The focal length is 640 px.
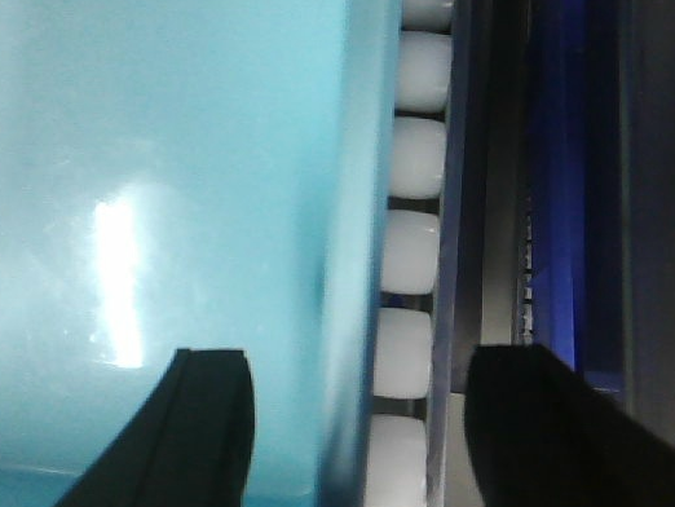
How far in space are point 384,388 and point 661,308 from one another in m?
0.088

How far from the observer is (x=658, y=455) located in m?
0.079

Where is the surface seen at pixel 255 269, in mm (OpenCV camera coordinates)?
(-27, 5, 208)

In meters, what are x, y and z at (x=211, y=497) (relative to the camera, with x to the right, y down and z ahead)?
(-0.015, 0.028, 0.077)

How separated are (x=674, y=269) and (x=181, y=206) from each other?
155 millimetres

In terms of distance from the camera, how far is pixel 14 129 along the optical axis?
0.206 m

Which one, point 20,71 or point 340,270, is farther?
point 20,71

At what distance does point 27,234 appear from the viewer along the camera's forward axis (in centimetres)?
20.7

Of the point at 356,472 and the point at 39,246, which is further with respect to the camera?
the point at 39,246

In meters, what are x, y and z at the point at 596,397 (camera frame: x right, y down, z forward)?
(0.037, 0.021, 0.093)

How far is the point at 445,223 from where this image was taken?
21.0 cm

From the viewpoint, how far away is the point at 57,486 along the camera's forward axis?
0.208 metres

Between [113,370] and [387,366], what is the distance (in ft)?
0.285

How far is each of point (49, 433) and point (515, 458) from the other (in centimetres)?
17.2

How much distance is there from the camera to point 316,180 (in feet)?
0.686

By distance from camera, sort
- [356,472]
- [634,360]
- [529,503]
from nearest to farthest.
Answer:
1. [529,503]
2. [356,472]
3. [634,360]

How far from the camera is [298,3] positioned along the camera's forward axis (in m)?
0.209

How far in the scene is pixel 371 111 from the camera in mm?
138

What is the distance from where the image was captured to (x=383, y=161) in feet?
0.456

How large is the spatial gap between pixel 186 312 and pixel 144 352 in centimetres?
1.8

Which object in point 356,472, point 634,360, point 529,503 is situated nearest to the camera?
point 529,503

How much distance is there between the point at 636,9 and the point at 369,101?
126mm

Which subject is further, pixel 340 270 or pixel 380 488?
pixel 380 488
